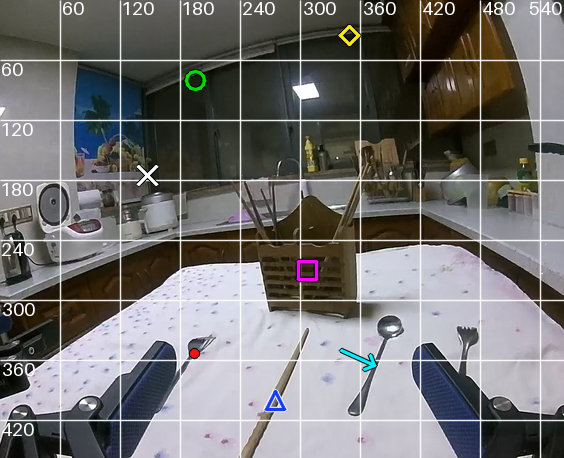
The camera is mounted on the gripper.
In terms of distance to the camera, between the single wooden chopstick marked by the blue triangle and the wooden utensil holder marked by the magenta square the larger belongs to the wooden utensil holder.
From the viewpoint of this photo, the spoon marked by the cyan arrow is 0.3 metres away.
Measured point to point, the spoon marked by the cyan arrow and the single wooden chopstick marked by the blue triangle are 0.1 metres apart.
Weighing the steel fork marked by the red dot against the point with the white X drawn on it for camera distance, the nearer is the steel fork marked by the red dot.
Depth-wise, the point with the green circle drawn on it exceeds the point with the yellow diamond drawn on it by 0.4 metres.
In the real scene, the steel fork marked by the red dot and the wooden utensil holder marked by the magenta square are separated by 0.2 metres, point to point.
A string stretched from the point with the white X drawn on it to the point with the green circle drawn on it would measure 1.0 metres.
